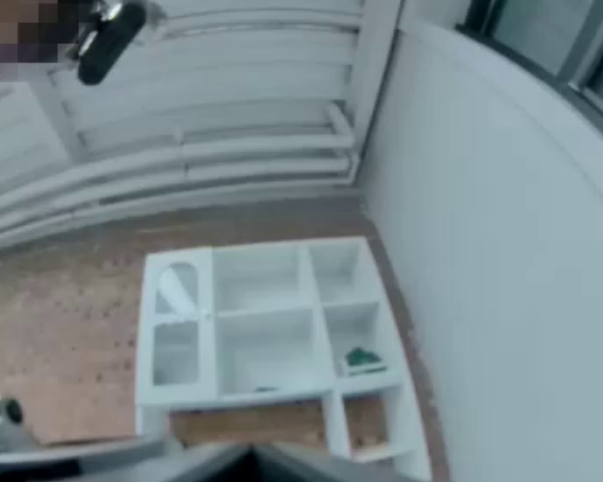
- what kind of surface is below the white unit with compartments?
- a brownish floor
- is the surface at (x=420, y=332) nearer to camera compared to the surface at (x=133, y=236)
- yes
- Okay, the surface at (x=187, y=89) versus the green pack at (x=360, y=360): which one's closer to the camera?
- the green pack at (x=360, y=360)
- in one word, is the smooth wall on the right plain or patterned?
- plain
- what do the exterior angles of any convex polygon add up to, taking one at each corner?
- they always add up to 360 degrees.
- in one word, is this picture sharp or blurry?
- blurry
